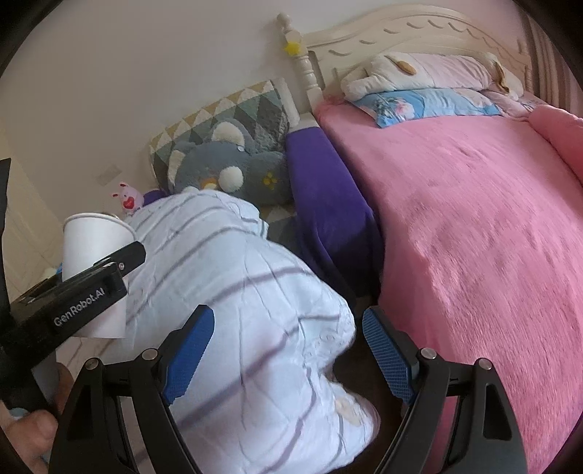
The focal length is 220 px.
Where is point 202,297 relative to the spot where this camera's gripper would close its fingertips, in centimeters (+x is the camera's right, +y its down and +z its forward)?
(-6.8, 0.1, 3.7)

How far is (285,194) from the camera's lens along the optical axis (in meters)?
0.718

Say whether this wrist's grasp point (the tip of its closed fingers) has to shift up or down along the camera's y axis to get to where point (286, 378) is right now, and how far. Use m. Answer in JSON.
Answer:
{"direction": "down", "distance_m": 0.064}

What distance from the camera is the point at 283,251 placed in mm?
255

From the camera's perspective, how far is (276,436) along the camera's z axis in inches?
4.67

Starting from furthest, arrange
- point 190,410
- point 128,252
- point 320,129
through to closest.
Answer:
point 320,129
point 128,252
point 190,410

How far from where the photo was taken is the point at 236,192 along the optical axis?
77.2 centimetres

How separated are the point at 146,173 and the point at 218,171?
51.8cm

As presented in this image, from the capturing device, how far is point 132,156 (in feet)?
3.359

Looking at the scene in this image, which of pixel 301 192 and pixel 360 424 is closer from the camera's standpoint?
pixel 360 424

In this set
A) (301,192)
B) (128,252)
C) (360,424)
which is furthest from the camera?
(301,192)

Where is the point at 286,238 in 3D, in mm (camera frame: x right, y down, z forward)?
(-2, -35, 668)

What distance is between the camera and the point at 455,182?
1.133ft

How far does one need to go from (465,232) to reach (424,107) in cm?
58.5

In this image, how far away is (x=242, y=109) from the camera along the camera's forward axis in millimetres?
782

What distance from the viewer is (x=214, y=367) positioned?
0.420 feet

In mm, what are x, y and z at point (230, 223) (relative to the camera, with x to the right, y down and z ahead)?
(-63, -30, 244)

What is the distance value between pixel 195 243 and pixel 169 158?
0.821 metres

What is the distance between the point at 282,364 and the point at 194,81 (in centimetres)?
117.6

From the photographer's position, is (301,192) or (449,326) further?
(301,192)

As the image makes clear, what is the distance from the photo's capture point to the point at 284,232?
686mm

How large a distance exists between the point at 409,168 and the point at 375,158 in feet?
0.322

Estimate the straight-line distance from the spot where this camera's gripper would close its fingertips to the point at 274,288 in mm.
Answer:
78

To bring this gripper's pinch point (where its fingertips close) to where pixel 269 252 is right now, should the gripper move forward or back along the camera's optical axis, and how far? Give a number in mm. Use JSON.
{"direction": "forward", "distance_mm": 103}

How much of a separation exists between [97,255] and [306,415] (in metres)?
0.202

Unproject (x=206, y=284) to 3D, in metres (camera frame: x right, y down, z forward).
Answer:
(-0.066, 0.028, 0.175)

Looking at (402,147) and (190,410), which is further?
(402,147)
